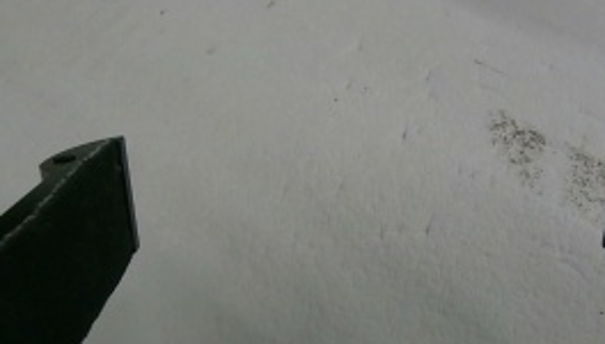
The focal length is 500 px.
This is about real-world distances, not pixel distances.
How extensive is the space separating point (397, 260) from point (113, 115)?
4.26 inches

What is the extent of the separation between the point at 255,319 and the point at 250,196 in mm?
37

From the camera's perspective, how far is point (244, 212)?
15.4cm

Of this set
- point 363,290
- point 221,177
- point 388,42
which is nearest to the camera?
point 363,290

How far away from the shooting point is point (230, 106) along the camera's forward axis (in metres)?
0.17

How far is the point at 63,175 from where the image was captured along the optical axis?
0.08m

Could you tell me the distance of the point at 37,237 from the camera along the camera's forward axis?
6.9cm

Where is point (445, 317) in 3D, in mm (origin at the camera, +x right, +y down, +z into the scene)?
(38, 39, 135)

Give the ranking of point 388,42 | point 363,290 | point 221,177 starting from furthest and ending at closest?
1. point 388,42
2. point 221,177
3. point 363,290

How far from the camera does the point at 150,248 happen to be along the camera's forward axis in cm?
15.0

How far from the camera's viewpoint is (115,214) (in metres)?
0.09

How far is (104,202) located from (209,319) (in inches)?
2.46

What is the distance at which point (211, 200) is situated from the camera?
0.514ft

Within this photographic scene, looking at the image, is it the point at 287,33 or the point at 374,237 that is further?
the point at 287,33

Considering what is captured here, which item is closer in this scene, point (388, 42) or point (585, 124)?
point (585, 124)

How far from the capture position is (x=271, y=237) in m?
0.15

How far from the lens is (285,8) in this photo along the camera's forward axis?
19.7 centimetres

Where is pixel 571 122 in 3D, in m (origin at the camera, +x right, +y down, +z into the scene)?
(0.090, -0.016, 0.162)

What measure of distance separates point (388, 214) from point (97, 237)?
8.9cm

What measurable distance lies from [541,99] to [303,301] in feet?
0.35

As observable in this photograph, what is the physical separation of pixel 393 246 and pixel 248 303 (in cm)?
4.4

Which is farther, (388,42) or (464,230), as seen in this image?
(388,42)

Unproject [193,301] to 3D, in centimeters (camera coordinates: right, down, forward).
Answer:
(-3.0, 3.6, 14.1)
